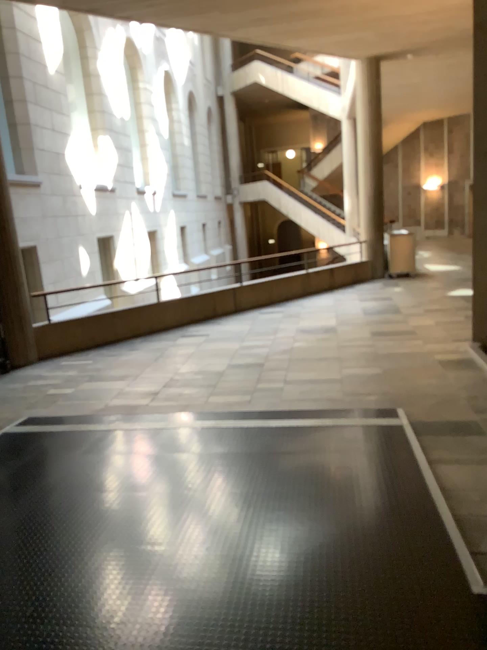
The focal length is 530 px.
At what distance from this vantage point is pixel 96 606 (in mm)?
2297

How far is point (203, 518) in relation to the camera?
9.77 feet

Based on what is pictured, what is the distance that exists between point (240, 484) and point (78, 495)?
1043mm

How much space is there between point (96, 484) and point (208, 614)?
5.03 ft

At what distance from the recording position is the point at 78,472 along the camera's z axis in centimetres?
369

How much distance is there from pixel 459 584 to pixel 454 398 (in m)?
2.72

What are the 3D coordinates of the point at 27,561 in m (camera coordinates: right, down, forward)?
(-1.09, 1.24, 2.70)

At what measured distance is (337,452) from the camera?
12.5ft

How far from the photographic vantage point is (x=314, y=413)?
461 cm

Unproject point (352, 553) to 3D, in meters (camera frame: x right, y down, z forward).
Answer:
(0.53, 1.14, 2.57)

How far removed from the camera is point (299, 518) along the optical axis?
2.93 metres

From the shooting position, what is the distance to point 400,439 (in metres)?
4.02

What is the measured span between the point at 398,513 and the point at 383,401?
1986mm

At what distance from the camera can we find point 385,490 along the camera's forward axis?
3.20 metres

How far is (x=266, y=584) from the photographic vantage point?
94.0 inches

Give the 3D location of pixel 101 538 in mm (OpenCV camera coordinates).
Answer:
(-758, 1185, 2850)
